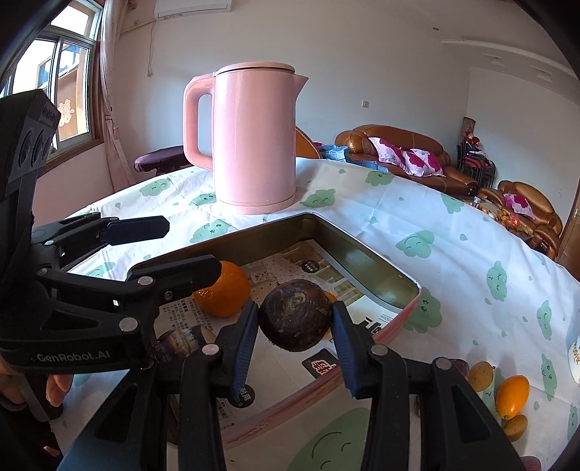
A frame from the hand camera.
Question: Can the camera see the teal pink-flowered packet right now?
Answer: nope

Question: Find a dark round fruit and give the pixel. Don't guess: give n/a if it isn't shown.
Answer: (294, 321)

Question: What's the depth of the tray @ (366, 259) in this frame, in centimeters? Don't guess: give n/a if it isn't shown.
Answer: 19.6 cm

